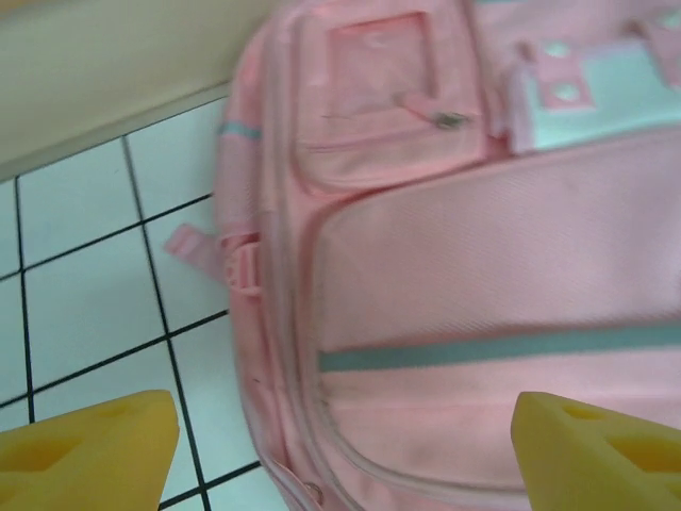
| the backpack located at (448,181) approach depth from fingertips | 13.7cm |
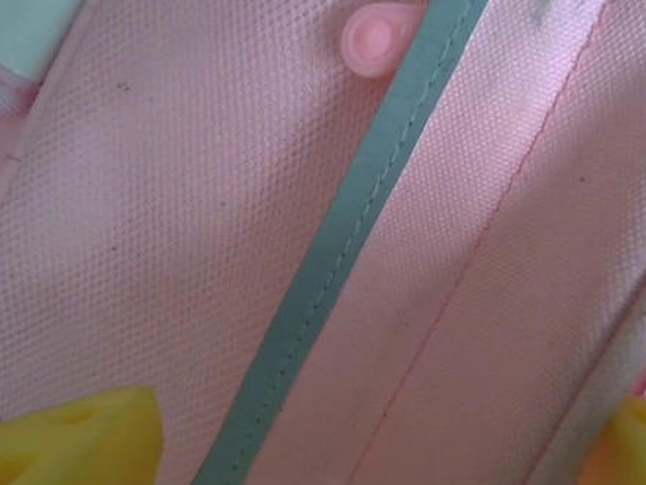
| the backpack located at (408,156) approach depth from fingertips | 3.8cm |
